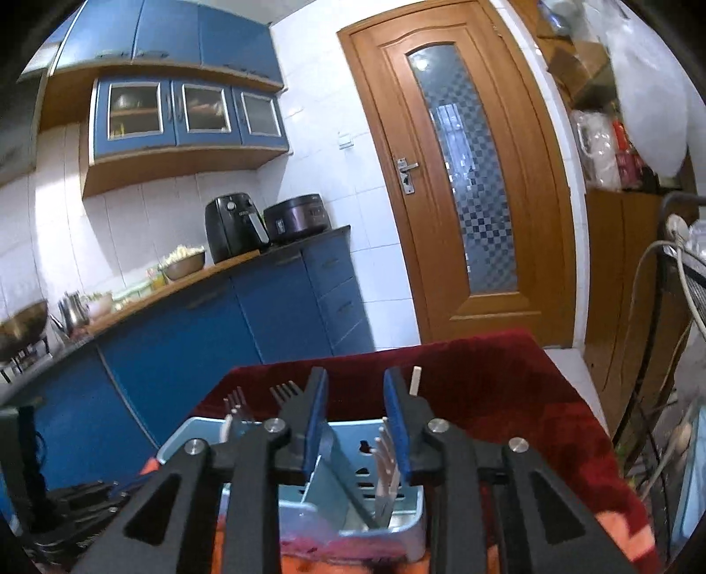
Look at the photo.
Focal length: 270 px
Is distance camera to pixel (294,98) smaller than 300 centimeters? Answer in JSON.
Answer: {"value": true}
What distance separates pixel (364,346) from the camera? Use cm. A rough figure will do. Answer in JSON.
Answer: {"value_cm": 152}
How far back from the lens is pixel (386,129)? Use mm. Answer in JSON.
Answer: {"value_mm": 1096}
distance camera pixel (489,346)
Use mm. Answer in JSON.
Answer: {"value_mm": 365}
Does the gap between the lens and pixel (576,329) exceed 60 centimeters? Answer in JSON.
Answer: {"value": true}
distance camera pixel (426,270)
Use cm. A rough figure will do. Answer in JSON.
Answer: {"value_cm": 131}
